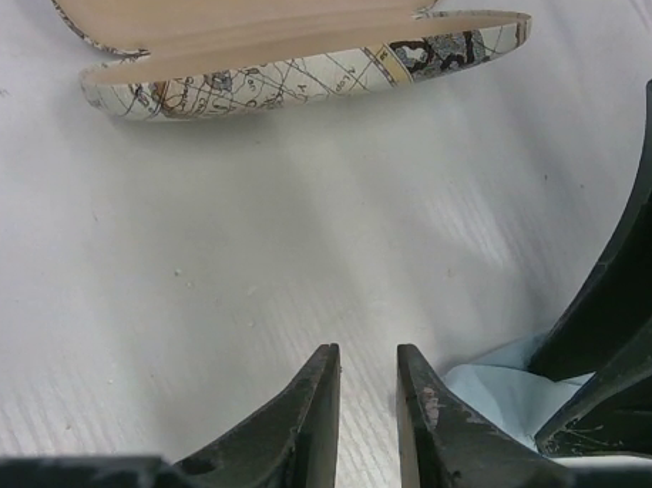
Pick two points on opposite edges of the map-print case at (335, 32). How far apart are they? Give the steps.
True span: about 15.3 cm
Endpoints: (77, 32), (527, 32)
Span in the image = 527 - 77 = 450 px
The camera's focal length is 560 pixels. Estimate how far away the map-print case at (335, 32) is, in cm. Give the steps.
Distance = focal length * true span / span in the image = 560 * 15.3 / 450 = 19.0 cm
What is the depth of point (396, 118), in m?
0.23
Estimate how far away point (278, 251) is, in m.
0.20
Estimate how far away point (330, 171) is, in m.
0.22
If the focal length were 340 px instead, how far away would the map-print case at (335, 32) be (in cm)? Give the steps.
Distance = focal length * true span / span in the image = 340 * 15.3 / 450 = 11.6 cm
